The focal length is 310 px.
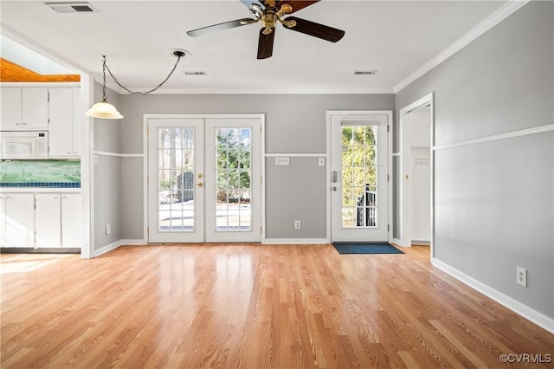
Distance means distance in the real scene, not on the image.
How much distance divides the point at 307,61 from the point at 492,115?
2042 mm

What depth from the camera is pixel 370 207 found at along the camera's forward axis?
16.3 feet

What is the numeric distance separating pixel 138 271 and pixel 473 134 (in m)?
3.79

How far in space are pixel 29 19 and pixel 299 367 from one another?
3.58 metres

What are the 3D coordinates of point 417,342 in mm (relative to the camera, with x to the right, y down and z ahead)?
(893, 1002, 1949)

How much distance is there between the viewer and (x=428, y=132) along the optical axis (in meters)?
4.81

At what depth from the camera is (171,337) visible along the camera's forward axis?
79.7 inches

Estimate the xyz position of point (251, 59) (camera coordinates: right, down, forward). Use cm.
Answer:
(-30, -149, 367)

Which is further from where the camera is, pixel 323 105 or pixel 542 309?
pixel 323 105

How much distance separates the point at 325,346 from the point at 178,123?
4.04 m

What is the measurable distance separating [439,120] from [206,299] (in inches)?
125

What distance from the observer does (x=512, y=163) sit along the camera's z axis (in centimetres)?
247

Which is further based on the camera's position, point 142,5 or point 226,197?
point 226,197

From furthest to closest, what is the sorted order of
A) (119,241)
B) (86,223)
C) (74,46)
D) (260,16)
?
1. (119,241)
2. (86,223)
3. (74,46)
4. (260,16)

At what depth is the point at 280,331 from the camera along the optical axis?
2098mm

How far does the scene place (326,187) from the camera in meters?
4.89

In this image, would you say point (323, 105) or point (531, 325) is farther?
point (323, 105)

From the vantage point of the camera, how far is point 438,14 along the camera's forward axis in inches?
105

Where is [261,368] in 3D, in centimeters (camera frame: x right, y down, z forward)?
(-8, 101, 169)

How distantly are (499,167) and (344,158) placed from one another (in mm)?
2490

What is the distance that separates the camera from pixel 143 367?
1694mm

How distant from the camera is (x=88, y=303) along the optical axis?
2.60 metres

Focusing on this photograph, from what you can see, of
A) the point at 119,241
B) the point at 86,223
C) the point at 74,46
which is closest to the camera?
the point at 74,46
